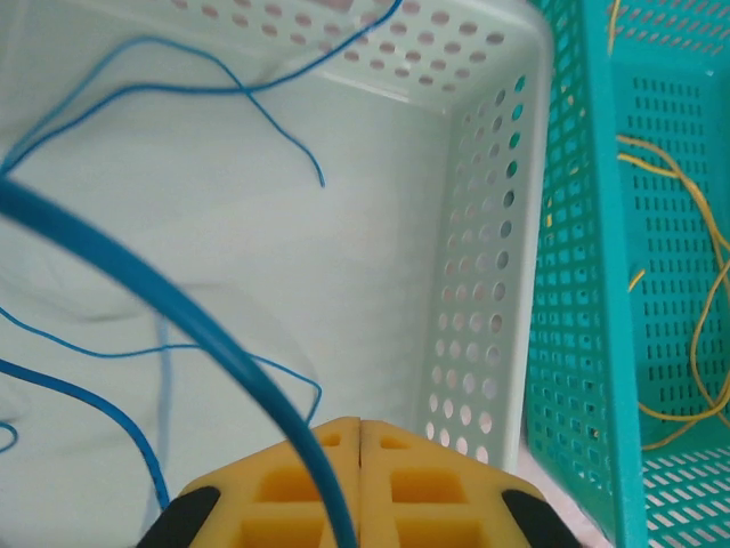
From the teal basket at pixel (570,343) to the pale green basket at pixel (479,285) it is 5.3 cm.
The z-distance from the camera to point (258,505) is 6.0 cm.
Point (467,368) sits 21.7 cm from the camera.
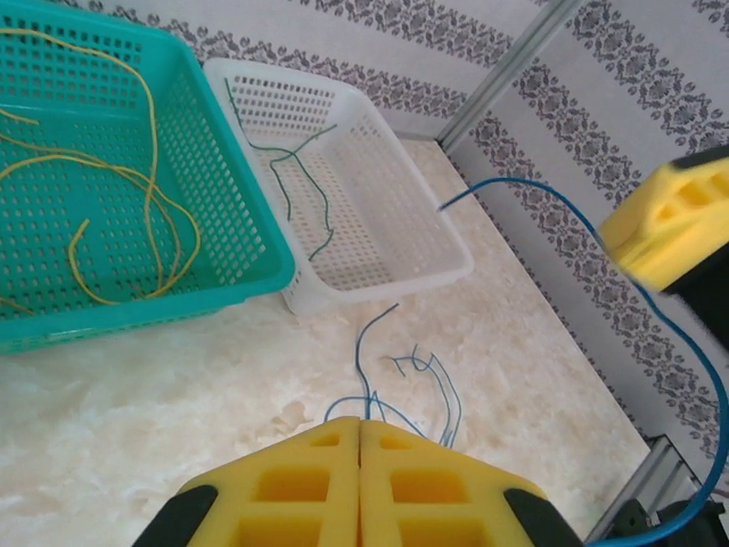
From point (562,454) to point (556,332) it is 23.8 cm.
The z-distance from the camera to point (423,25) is 72.4 cm.
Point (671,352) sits 76.6 cm from the camera.
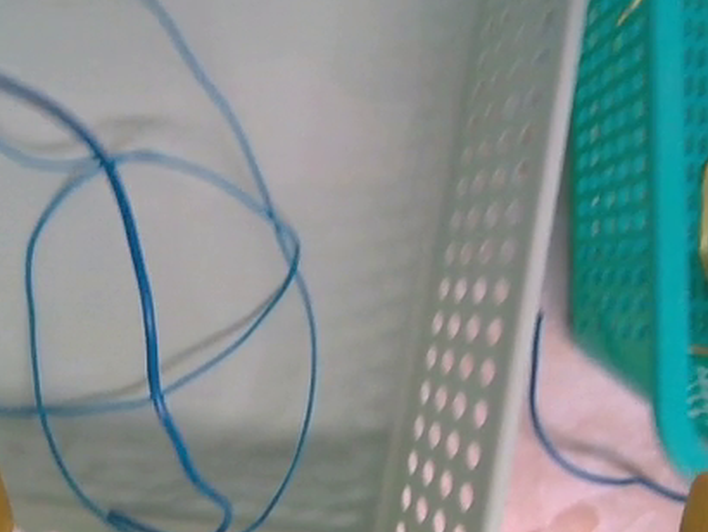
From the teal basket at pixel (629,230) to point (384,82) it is 12.3 cm.
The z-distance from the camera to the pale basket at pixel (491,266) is 25.6 cm.
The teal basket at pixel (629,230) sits 26.1 cm from the camera.
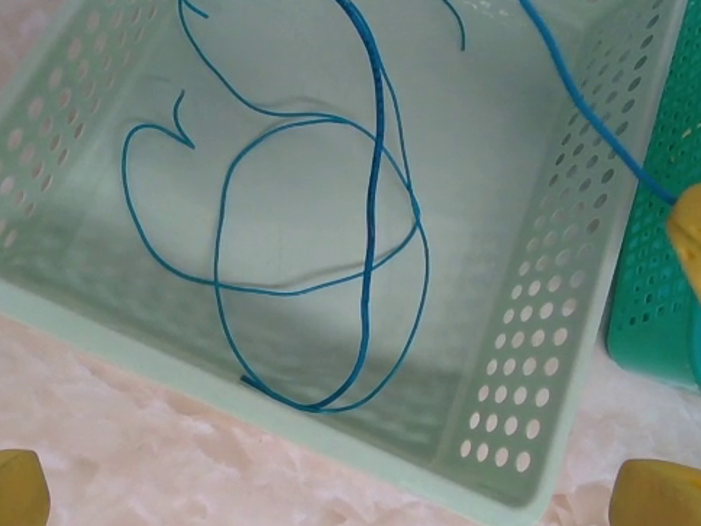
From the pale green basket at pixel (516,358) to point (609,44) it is 20.7 cm.
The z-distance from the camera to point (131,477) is 25.7 cm.
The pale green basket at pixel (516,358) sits 28.4 cm from the camera.
